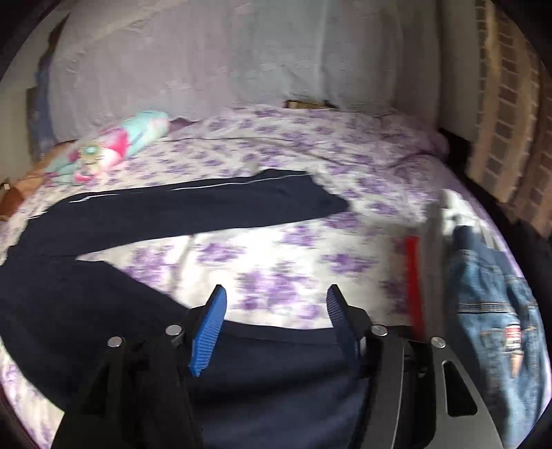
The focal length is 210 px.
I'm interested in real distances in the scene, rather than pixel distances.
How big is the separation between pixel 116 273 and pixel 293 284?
21.4 cm

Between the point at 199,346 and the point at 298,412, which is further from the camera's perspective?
the point at 298,412

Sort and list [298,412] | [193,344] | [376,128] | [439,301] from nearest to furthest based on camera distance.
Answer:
[193,344]
[298,412]
[439,301]
[376,128]

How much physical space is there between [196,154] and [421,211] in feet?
1.901

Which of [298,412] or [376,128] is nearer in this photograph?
[298,412]

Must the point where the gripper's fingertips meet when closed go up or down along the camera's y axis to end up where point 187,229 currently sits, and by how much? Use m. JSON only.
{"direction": "up", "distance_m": 0.044}

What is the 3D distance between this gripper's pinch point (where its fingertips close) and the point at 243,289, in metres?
0.090

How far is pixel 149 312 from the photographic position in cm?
17.4

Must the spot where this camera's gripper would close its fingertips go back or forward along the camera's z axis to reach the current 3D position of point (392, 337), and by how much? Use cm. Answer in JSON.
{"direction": "back", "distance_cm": 6.2}

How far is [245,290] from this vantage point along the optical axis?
0.208 m

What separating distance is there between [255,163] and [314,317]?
38.5 cm

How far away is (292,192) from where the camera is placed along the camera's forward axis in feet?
1.180

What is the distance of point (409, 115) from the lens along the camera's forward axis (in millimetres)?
531

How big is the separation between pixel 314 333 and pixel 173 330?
13.1cm

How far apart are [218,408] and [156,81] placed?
986 mm

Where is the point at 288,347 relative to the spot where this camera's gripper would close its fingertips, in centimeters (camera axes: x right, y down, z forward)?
(0.8, 5.6, 2.9)

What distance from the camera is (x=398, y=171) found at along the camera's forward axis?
45.5 cm

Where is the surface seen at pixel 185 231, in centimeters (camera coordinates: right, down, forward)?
(-12.7, -0.5, 27.4)

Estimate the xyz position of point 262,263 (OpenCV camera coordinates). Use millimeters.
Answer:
(-17, 32, 238)

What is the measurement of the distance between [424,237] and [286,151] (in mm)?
387

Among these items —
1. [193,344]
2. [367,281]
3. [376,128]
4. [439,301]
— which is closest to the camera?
[193,344]

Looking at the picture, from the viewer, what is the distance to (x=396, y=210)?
345 millimetres

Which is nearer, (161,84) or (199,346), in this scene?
(199,346)

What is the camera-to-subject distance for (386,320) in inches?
7.03

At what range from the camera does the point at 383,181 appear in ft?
1.390

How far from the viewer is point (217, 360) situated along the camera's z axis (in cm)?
14.4

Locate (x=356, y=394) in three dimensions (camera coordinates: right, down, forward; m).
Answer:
(0.061, 0.124, 0.122)
